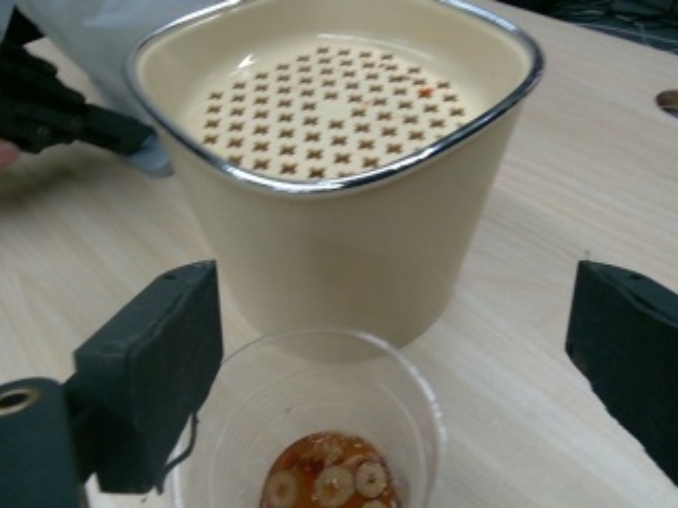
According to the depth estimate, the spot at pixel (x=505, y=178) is 32.4 centimeters from the camera.
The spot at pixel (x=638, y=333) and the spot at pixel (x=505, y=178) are 26.5 centimeters apart.
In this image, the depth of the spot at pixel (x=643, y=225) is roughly 29.0 centimeters.
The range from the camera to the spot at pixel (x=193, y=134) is 19.2 centimeters.
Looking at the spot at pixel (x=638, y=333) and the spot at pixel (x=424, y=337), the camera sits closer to the spot at pixel (x=638, y=333).
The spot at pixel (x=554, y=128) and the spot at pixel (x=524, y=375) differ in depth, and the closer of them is the spot at pixel (x=524, y=375).
